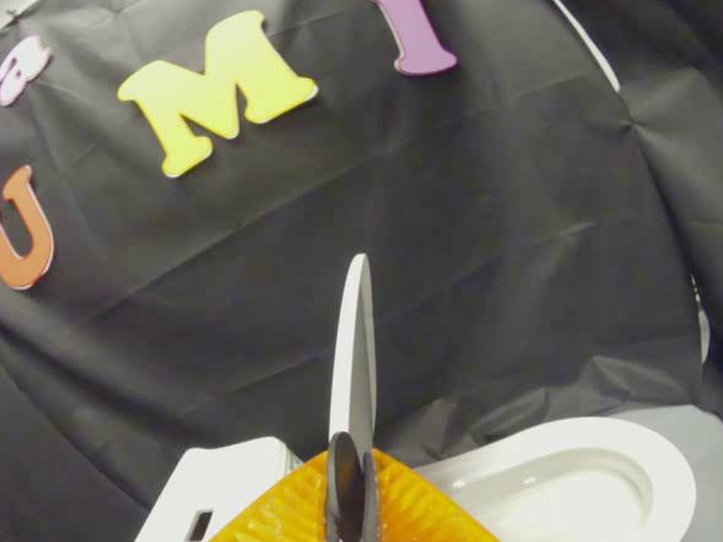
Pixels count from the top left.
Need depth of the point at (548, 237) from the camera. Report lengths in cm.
about 96.7 centimetres

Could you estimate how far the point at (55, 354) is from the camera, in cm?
about 89.2 centimetres

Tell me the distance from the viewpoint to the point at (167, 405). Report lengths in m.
about 0.996 metres

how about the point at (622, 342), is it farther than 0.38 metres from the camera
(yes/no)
yes

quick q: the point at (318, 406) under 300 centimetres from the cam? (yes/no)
yes

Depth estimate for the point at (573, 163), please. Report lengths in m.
about 0.868 metres

